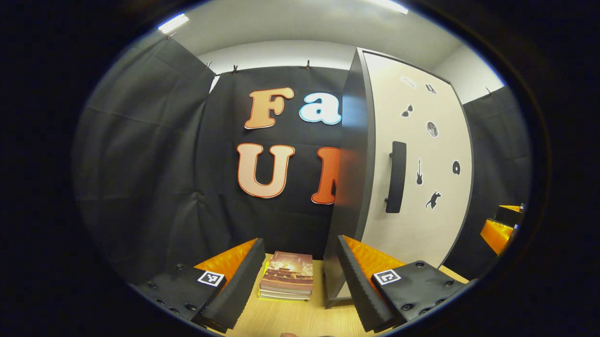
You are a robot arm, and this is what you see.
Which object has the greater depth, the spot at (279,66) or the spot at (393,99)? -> the spot at (279,66)
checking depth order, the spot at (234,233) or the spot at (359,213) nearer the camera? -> the spot at (359,213)
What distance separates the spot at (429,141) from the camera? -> approx. 10.0 inches
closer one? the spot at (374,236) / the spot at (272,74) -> the spot at (374,236)
